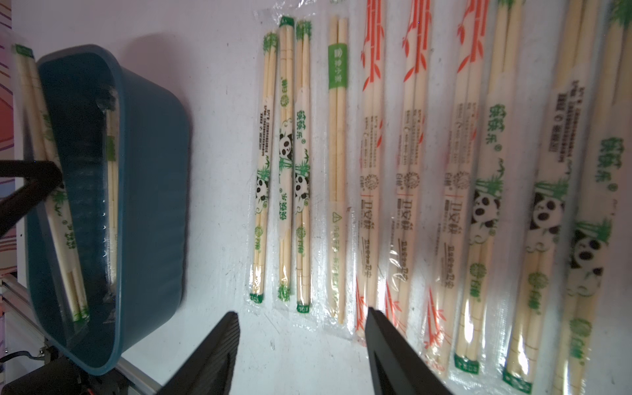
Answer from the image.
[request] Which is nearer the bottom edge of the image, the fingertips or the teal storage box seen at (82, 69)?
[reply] the fingertips
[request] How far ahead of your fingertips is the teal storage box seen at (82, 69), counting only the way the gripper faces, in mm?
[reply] 153
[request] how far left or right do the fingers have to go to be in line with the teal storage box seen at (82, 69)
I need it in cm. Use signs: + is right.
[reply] -19.7
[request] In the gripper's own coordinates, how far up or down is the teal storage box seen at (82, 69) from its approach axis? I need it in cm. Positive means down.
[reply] -9.5
